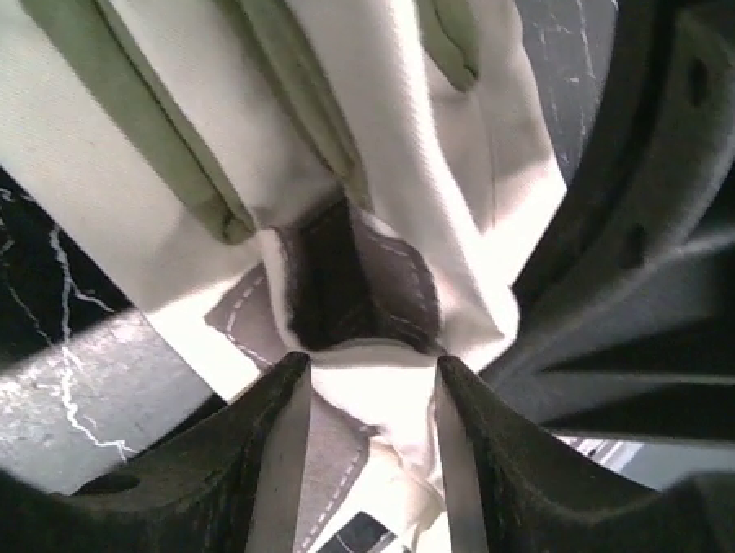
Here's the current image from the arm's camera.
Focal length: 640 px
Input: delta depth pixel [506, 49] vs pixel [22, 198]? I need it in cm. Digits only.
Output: 4.9
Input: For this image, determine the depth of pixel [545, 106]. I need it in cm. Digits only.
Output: 23.4
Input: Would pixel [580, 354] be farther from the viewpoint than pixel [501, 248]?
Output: no
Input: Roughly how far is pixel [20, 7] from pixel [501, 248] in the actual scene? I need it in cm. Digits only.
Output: 15.0
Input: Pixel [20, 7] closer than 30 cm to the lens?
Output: yes
